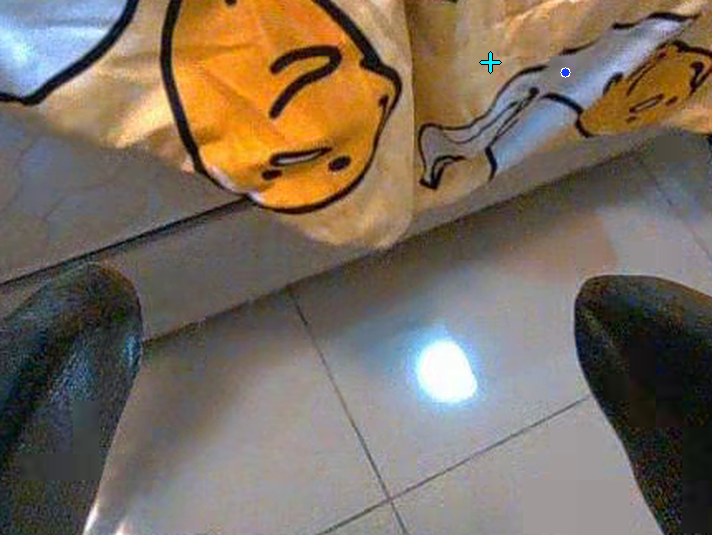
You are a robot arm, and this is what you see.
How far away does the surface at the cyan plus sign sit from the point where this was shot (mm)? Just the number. 435
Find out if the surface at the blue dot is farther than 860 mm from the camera no
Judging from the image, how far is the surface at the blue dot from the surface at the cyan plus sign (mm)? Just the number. 106
